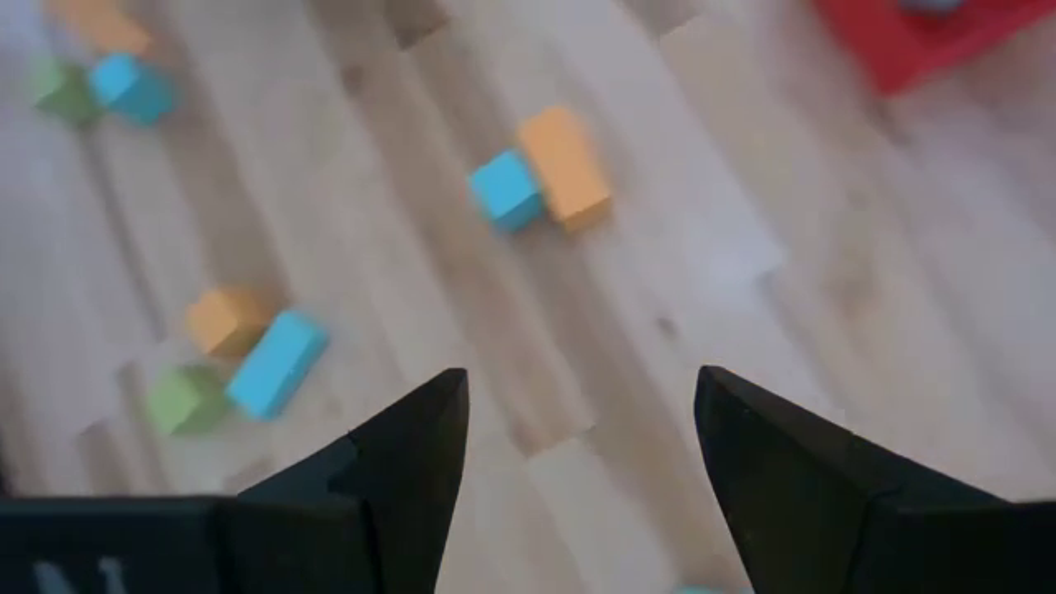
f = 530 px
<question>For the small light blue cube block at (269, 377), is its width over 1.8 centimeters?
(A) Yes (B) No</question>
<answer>(A)</answer>
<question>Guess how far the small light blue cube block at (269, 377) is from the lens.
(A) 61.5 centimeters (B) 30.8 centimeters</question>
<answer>(B)</answer>
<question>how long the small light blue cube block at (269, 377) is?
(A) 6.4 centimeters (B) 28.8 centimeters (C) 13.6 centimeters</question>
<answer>(A)</answer>
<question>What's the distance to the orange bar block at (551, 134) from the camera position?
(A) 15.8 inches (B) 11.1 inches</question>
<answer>(B)</answer>
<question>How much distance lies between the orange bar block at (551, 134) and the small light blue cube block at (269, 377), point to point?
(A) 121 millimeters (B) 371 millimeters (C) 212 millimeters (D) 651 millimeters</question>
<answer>(C)</answer>
